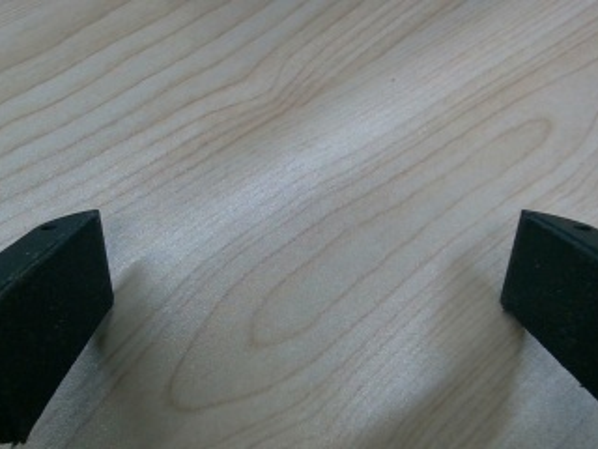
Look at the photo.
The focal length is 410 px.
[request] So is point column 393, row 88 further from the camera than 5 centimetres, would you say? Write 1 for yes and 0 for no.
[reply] 1
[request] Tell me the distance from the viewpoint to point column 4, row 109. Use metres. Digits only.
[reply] 0.112
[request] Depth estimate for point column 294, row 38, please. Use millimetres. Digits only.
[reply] 129
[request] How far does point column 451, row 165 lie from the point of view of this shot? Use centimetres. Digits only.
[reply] 11.3
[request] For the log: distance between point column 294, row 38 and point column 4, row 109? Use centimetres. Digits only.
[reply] 9.0
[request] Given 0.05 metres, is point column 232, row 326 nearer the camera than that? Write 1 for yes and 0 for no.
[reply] 0
